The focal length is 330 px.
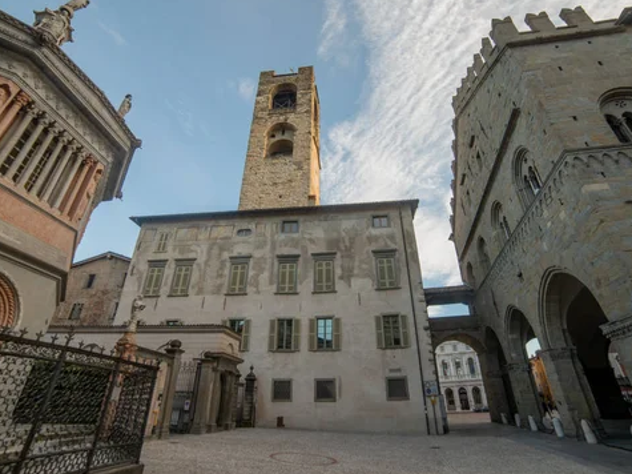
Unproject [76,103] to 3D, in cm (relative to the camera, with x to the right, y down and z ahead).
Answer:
(-656, -369, 928)

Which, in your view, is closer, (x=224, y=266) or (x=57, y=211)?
(x=57, y=211)

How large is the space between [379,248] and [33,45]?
1526cm

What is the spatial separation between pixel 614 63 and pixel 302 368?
57.4 ft

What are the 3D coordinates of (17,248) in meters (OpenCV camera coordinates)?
(-6.64, 0.24, 7.69)

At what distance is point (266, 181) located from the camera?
27010 mm

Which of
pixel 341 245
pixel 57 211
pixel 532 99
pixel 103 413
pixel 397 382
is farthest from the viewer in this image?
pixel 341 245

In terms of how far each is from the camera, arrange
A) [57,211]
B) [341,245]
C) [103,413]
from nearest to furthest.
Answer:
[103,413]
[57,211]
[341,245]

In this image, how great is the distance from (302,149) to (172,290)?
1547 cm

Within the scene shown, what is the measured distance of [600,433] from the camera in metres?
10.1

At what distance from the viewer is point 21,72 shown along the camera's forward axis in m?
8.10

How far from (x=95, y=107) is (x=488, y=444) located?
625 inches

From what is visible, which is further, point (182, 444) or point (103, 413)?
point (182, 444)

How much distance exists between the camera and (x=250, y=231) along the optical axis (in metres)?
19.9

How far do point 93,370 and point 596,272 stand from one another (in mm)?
11151

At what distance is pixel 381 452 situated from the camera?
9.15 m

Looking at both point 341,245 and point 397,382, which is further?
point 341,245

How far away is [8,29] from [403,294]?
16536mm

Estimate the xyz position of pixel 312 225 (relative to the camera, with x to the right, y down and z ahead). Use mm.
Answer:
(-190, -685, 19523)

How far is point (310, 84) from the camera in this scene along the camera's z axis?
3206cm

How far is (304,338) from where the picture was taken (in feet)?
54.5

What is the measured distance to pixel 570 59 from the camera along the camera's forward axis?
466 inches

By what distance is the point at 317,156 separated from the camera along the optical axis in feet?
107
